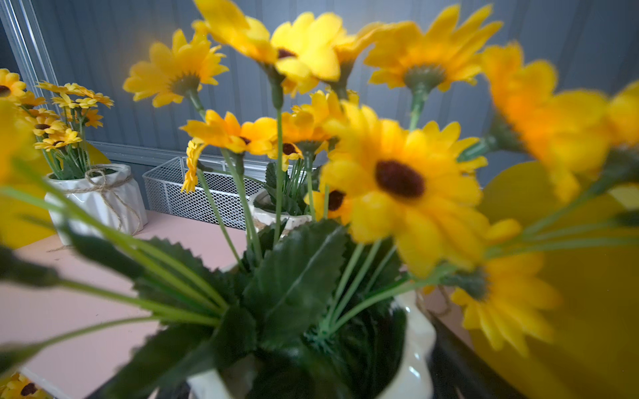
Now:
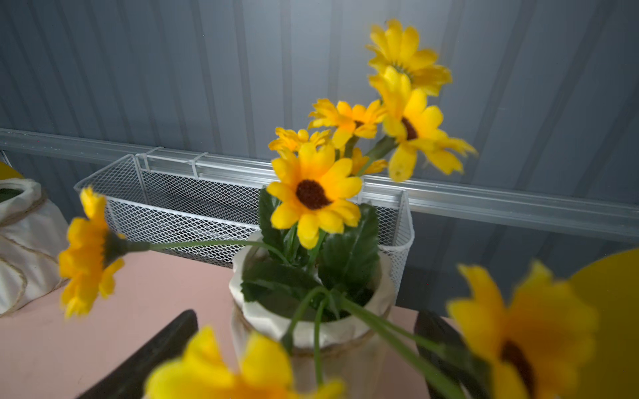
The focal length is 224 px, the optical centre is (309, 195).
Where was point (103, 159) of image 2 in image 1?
[157, 161]
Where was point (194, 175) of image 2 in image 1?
[223, 172]
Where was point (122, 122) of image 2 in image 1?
[173, 134]
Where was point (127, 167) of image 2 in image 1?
[175, 166]
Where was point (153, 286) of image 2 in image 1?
[194, 237]
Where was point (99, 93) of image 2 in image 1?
[159, 113]
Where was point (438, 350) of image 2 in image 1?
on the gripper
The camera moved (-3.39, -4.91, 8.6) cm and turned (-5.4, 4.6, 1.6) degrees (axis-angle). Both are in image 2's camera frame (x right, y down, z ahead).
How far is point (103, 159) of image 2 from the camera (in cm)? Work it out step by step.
Same point in image 1: (157, 161)
Lens distortion: small
Without the rotation = (157, 161) rotated by (5.4, -4.6, -1.6) degrees = (125, 141)
Parallax in x = 125 − 103 = 22 px
Pixels from centre = 125 − 309 = -184 px
Depth = (focal length × move right − pixels from centre × move ahead) / parallax = (224 × (-3.39) − (-184) × 8.6) / 22 = (-759.36 − (-1582.4)) / 22 = 823.04 / 22 = 37.4 cm
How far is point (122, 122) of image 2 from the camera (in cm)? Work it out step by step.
Same point in image 1: (173, 134)
Lens distortion: small
Without the rotation = (173, 134) rotated by (5.4, -4.6, -1.6) degrees = (140, 111)
Parallax in x = 140 − 122 = 18 px
Pixels from centre = 140 − 309 = -169 px
Depth = (focal length × move right − pixels from centre × move ahead) / parallax = (224 × (-3.39) − (-169) × 8.6) / 18 = (-759.36 − (-1453.4)) / 18 = 694.04 / 18 = 38.6 cm
